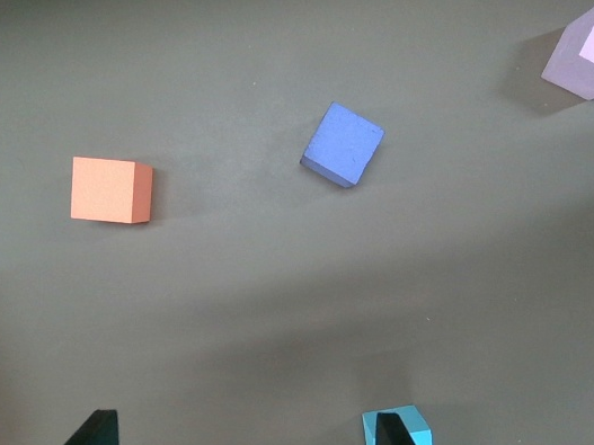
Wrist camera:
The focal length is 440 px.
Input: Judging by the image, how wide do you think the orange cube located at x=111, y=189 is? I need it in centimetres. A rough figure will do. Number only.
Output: 8
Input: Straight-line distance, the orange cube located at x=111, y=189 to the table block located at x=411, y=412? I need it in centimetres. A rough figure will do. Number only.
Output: 40
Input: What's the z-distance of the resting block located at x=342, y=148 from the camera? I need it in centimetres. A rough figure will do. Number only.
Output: 42
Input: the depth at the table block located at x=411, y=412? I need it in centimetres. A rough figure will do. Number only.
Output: 49
